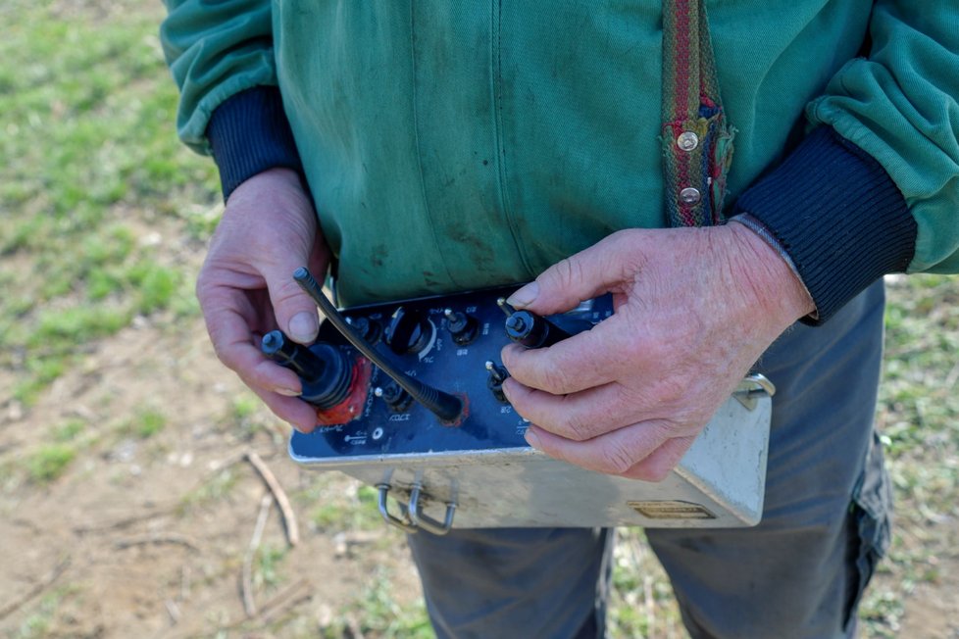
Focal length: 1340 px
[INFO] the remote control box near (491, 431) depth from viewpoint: 73.7 centimeters
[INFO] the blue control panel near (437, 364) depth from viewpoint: 78.0 centimeters
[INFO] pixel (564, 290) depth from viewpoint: 69.9 centimeters
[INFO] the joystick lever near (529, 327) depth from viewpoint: 68.7 centimeters
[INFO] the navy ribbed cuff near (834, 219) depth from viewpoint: 69.9 centimeters
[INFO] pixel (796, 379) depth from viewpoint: 83.1 centimeters
